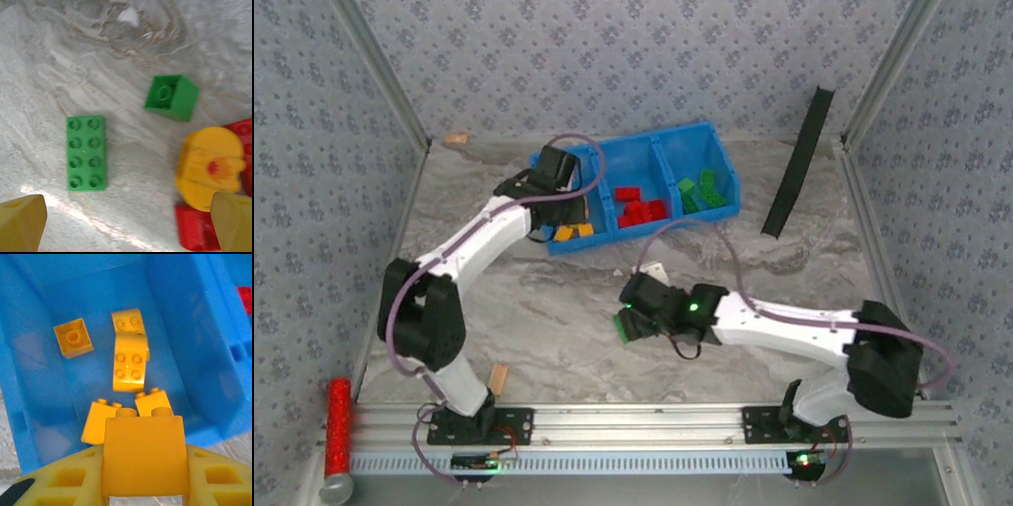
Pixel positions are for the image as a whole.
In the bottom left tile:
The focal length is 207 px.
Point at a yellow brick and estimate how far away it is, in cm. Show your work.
Position in the image: (144, 453)
Edges: (103, 453), (186, 451)
Size in pixels = √((186 − 103)² + (453 − 451)²) = 83 px
True size ≈ 3.0 cm
Distance = focal length × true size / size in pixels = 207 × 3.0 / 83 = 7.5 cm
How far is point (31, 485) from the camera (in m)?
0.060
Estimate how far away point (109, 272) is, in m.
0.251
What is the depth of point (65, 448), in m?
0.172
